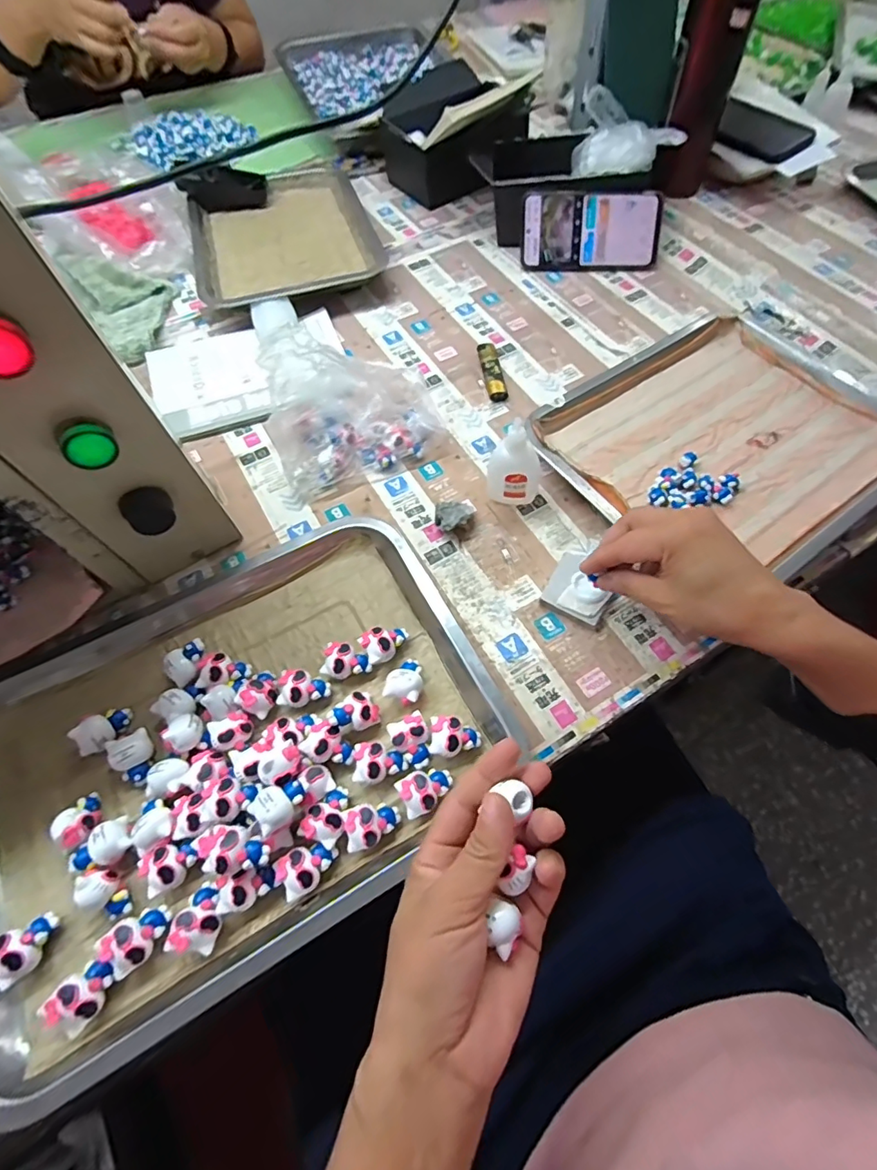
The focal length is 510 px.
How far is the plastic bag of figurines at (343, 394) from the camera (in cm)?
45.7
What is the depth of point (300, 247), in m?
0.630
